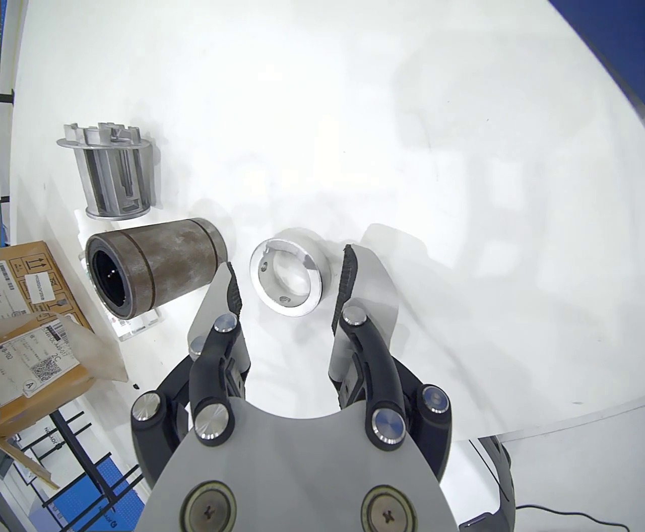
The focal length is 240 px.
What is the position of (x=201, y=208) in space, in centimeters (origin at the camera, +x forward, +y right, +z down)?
(17.9, -8.0, -3.7)

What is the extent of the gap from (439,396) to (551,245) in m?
0.08

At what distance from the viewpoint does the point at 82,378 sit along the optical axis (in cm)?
33.6

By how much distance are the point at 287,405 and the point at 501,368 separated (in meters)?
0.15

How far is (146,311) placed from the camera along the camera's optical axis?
0.457ft

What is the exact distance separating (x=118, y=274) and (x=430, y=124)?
19.4 centimetres

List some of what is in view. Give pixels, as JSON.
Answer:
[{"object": "metal ring", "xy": [318, 283]}]

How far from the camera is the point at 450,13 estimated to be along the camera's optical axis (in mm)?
84

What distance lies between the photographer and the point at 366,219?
0.12 meters

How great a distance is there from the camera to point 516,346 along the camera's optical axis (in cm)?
10.7

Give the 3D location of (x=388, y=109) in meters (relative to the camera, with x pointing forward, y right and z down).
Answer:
(0.105, 0.036, -0.067)

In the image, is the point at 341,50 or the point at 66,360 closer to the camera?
the point at 341,50

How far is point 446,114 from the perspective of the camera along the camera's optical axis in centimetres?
9.6

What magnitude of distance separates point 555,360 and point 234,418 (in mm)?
138

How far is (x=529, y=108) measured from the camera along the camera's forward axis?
8.2 centimetres

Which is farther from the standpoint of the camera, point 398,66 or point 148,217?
point 148,217

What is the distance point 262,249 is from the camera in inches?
5.56

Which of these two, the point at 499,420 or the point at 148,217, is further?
the point at 148,217
